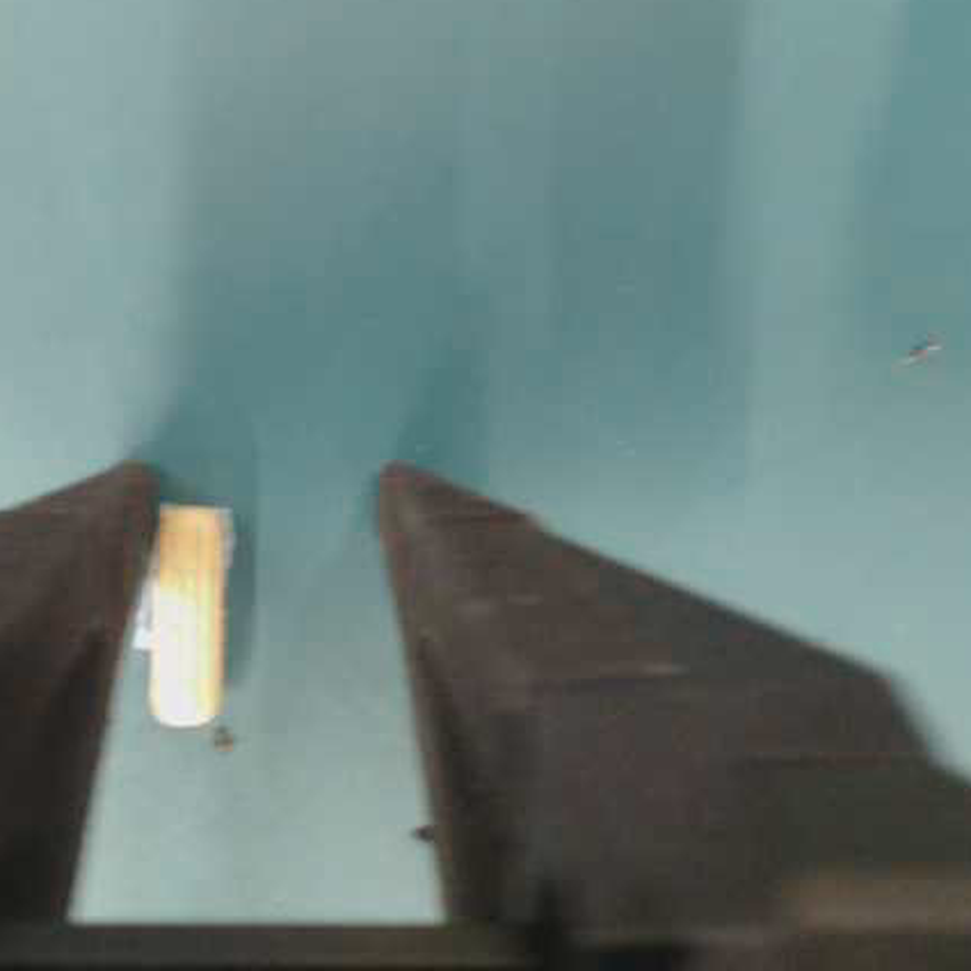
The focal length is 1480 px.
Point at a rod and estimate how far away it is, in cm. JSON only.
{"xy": [188, 613], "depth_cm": 15.3}
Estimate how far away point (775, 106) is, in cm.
15.0
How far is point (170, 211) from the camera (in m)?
0.152
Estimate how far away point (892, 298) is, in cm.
15.3
